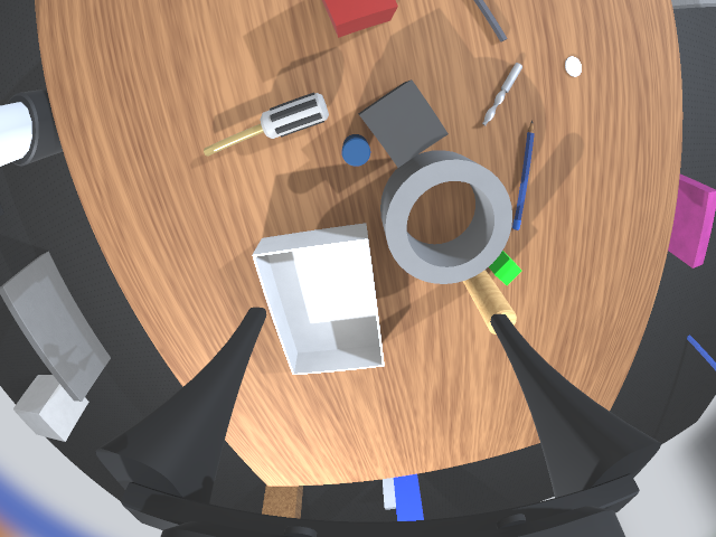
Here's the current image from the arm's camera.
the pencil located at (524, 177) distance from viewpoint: 28.2 cm
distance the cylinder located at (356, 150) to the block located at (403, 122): 4.2 cm
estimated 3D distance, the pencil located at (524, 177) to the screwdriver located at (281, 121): 22.5 cm
